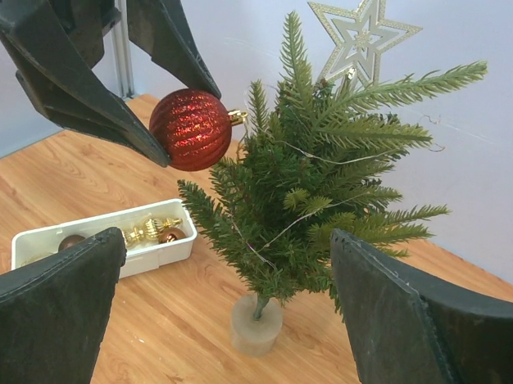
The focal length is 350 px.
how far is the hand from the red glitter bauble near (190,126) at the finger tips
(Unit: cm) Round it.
10 centimeters.

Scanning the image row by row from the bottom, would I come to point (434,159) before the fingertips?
No.

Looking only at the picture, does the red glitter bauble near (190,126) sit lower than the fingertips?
No.

